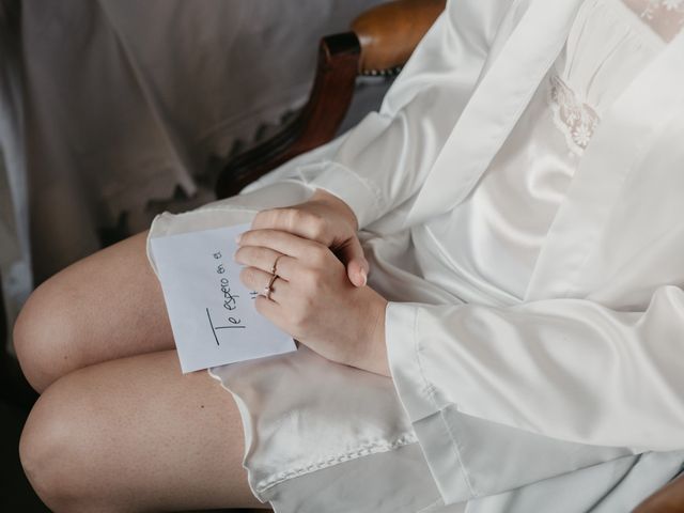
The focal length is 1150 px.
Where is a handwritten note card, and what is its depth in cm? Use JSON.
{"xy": [212, 301], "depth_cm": 94.9}
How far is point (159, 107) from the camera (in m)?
1.34
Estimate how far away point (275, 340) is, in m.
0.93
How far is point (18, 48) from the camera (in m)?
1.17
